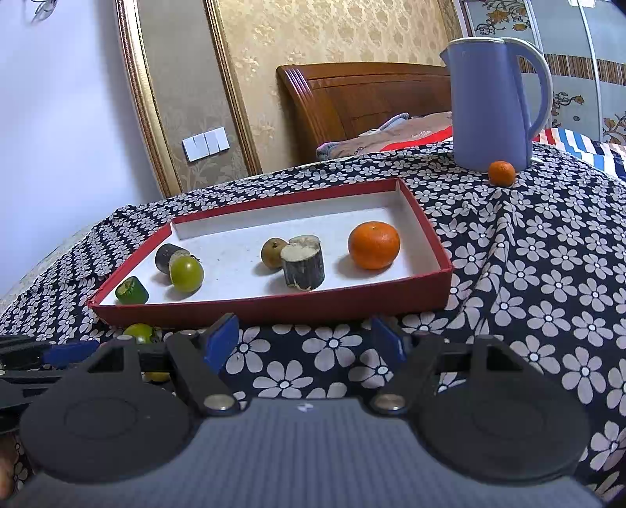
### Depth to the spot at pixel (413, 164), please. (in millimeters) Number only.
497

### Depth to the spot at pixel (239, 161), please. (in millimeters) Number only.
1126

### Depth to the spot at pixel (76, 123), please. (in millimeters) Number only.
753

